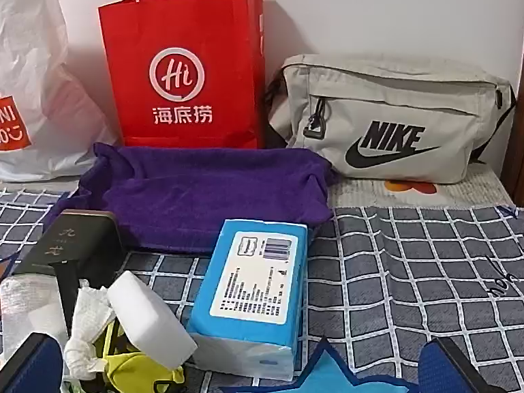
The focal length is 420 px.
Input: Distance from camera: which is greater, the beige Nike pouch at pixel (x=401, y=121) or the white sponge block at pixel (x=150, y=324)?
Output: the beige Nike pouch
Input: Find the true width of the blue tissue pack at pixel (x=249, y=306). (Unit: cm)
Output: about 9.1 cm
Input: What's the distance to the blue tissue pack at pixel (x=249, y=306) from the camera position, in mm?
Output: about 349 mm
